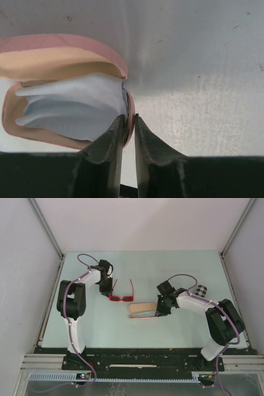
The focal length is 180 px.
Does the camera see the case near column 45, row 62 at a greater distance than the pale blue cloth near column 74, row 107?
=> Nope
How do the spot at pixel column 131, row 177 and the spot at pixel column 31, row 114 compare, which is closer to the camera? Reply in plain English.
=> Between the spot at pixel column 131, row 177 and the spot at pixel column 31, row 114, the one closer to the camera is the spot at pixel column 31, row 114.
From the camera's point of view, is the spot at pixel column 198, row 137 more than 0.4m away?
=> Nope
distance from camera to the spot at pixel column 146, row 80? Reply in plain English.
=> The spot at pixel column 146, row 80 appears at a camera distance of 0.151m.
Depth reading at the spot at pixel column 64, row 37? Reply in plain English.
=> The range from the camera to the spot at pixel column 64, row 37 is 0.116m.
